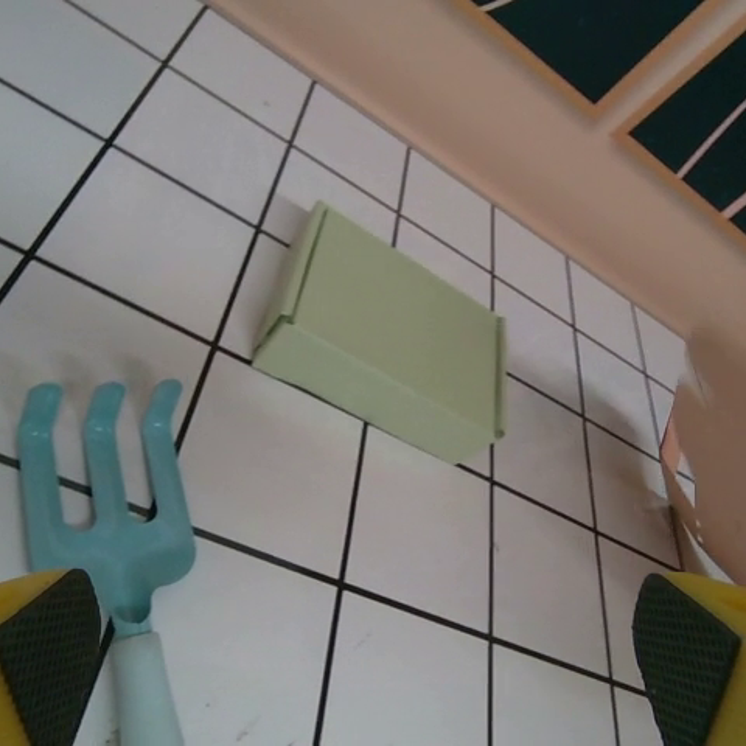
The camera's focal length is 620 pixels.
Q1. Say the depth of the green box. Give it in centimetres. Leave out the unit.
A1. 34.4

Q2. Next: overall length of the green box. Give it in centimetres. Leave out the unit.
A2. 15.5

